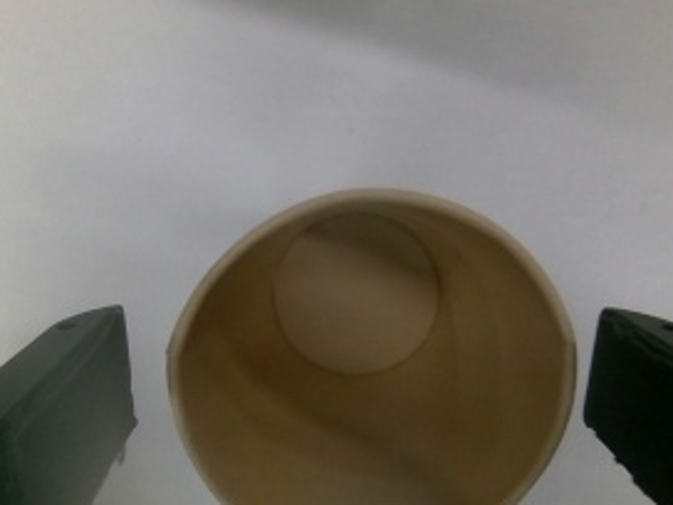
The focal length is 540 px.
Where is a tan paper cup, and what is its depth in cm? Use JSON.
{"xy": [374, 382], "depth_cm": 17.4}
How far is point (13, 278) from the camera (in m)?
0.184
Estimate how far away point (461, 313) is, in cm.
15.3
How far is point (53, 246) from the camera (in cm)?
18.1
